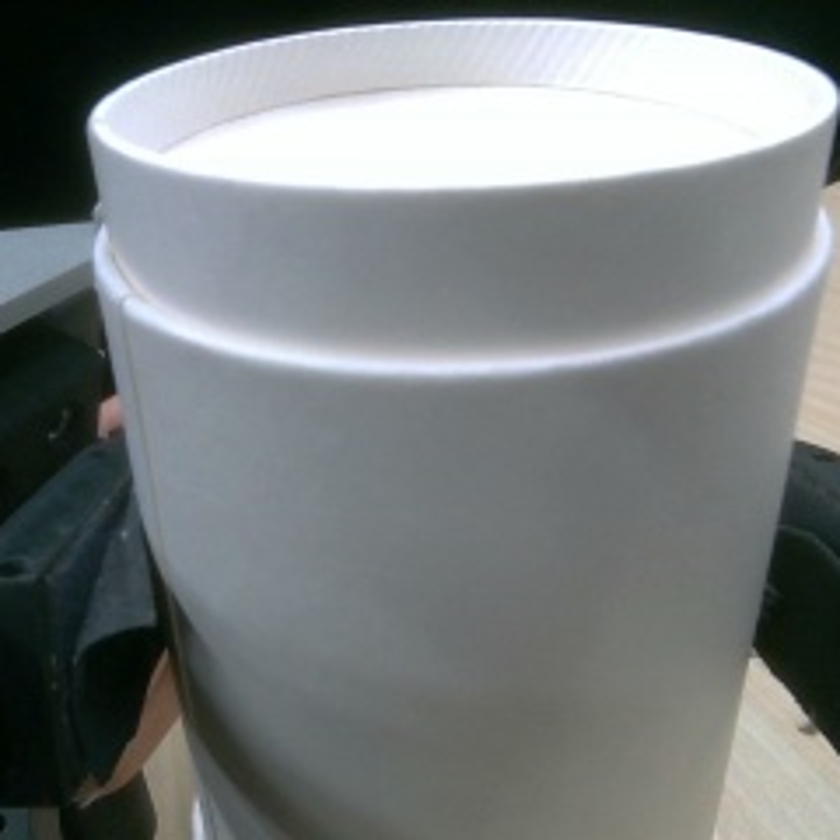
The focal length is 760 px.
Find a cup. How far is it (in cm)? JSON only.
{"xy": [463, 246], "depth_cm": 4.4}
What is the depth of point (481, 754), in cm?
6.4
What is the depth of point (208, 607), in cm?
6.5
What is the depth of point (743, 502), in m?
0.061
